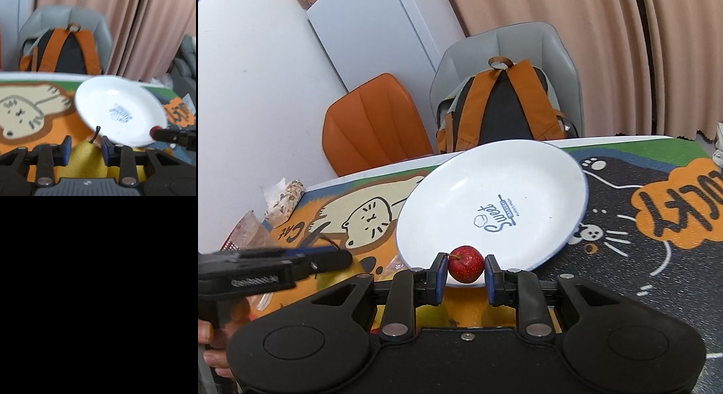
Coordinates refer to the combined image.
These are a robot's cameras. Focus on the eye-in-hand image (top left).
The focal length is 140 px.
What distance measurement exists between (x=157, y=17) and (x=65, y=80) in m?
1.51

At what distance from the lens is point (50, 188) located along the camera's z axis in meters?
0.05

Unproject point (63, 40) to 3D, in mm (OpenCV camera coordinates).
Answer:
(-152, -261, 597)

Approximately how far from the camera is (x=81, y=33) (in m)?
0.63

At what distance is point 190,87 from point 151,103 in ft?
5.31

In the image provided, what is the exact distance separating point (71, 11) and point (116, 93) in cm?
58.4

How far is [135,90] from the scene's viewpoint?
1.212 feet

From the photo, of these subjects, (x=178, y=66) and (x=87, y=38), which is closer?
(x=87, y=38)

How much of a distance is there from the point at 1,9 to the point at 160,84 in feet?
6.60

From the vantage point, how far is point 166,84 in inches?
74.10

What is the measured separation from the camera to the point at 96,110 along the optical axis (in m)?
0.31

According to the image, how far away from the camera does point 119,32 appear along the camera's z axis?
1.40m

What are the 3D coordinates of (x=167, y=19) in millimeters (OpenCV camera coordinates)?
(841, -939, 1385)

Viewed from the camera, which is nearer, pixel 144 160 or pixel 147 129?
pixel 144 160

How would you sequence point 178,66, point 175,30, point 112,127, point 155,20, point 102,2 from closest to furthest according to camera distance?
point 112,127, point 102,2, point 155,20, point 175,30, point 178,66

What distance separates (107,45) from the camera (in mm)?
678

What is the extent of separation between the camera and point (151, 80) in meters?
1.95
